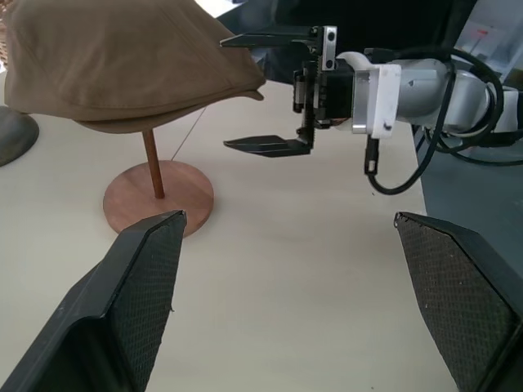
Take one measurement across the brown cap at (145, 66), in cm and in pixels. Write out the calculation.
Actual size ≈ 21.1 cm
Endpoints: (9, 66), (257, 66)
Size in the image = 257 - 9 = 248 px
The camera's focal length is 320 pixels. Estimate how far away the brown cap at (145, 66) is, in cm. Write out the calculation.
Depth = focal length * actual size / size in the image = 320 * 21.1 / 248 = 27.2 cm
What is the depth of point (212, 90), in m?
0.27
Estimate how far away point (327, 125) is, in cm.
29.4
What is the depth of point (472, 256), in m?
0.07
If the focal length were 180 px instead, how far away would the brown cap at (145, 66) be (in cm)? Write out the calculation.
Depth = focal length * actual size / size in the image = 180 * 21.1 / 248 = 15.3 cm
